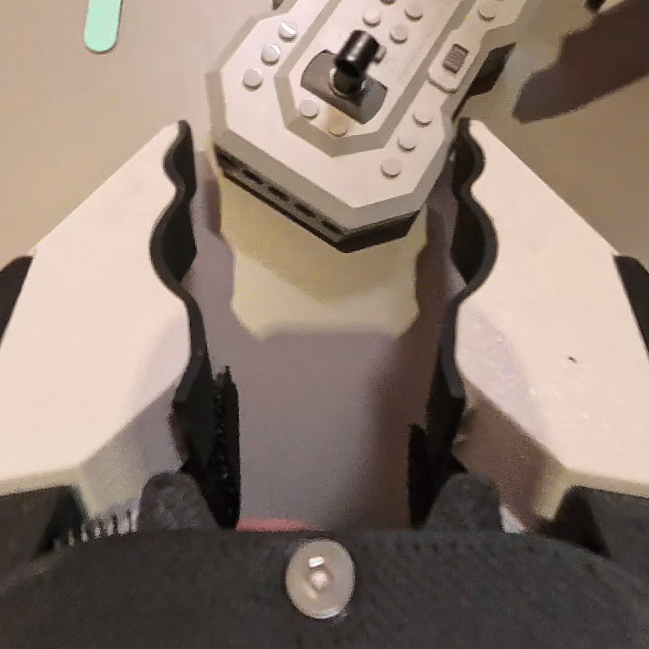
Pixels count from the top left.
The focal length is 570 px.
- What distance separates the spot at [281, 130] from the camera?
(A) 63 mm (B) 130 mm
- B
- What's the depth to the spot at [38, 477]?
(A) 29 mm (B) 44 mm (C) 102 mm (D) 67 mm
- D
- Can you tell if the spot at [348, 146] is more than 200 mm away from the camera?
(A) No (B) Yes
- A
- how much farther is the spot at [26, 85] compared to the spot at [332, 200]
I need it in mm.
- 23 mm
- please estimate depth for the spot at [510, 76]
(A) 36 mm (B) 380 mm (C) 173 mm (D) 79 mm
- C
